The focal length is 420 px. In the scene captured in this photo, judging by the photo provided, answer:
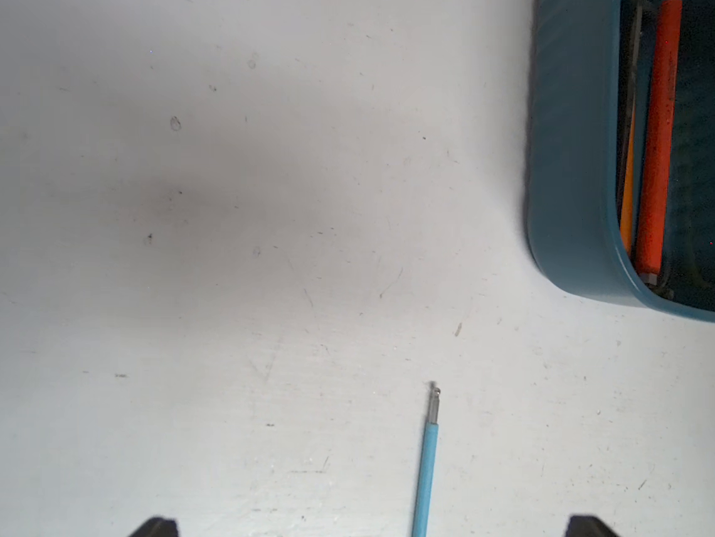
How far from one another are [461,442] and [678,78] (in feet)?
1.016

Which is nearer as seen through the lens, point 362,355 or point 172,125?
point 172,125

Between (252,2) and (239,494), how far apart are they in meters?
0.210

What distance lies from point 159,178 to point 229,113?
4.2 cm

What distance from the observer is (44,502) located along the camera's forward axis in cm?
15.5

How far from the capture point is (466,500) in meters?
0.225

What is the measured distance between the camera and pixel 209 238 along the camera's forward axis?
18.8 centimetres

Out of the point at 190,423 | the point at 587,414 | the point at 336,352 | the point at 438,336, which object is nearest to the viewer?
the point at 190,423

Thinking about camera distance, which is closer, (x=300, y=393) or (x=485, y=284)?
(x=300, y=393)

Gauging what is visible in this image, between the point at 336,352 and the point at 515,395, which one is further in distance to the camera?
the point at 515,395

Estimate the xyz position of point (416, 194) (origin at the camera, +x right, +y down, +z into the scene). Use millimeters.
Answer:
(32, -37, 232)

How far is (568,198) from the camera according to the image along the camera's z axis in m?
0.218

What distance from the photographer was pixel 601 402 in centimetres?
27.4

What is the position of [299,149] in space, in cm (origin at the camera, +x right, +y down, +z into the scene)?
(-2.8, -5.3, 20.9)

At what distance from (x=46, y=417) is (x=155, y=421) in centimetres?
3.6

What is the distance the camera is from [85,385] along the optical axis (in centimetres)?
16.4

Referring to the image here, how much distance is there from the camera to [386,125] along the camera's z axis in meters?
0.229

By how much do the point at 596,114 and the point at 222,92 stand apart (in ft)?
0.586

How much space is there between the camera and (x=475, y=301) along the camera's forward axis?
0.241 meters

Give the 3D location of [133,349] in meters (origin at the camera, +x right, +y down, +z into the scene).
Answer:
(-0.090, 0.031, 0.172)

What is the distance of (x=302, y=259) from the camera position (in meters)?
0.203

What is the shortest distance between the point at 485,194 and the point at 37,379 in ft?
0.756

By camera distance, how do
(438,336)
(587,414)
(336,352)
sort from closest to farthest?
(336,352), (438,336), (587,414)
